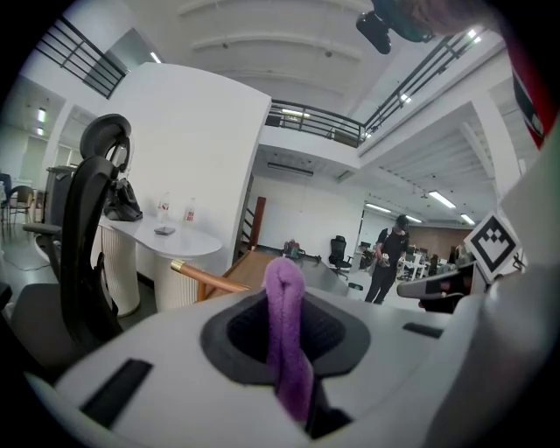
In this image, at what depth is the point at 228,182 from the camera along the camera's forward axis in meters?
0.888

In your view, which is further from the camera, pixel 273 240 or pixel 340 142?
pixel 273 240

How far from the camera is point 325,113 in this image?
223.1 cm

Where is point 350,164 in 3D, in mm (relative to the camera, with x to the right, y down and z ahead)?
(1324, -1146, 2208)

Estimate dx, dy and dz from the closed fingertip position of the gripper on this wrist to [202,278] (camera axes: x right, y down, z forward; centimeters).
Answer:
(-17.2, 6.0, 13.2)

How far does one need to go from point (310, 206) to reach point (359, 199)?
59.24 inches

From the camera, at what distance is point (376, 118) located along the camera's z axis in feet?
6.461

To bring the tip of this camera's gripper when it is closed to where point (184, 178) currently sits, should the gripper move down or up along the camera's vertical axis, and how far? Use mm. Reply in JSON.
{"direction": "up", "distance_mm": 422}

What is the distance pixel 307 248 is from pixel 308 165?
2.160 meters

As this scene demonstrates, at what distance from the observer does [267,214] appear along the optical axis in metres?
3.434

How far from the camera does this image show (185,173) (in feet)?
2.829

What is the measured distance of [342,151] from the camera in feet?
7.183

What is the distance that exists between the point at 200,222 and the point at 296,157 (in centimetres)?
264.1

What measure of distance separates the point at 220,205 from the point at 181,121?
3.021ft

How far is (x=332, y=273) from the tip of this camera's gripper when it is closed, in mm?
2875

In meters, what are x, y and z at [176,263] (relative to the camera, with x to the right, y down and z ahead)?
(-0.226, 0.084, 0.235)

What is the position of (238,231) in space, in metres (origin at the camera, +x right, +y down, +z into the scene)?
(-0.342, 0.052, 1.032)

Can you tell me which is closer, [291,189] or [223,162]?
[223,162]

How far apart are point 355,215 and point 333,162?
6.217ft

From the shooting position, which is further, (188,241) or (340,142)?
(340,142)

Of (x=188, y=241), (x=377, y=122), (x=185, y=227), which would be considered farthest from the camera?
(x=377, y=122)

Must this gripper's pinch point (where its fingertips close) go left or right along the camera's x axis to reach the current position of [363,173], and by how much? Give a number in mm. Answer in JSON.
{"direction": "right", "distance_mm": 1700}

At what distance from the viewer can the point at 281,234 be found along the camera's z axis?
3463mm

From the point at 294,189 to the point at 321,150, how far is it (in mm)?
1351

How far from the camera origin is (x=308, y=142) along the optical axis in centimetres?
217.1

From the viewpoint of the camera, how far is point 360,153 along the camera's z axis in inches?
83.45

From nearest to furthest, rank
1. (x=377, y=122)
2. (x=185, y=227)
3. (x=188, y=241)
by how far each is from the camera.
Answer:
(x=188, y=241) → (x=185, y=227) → (x=377, y=122)
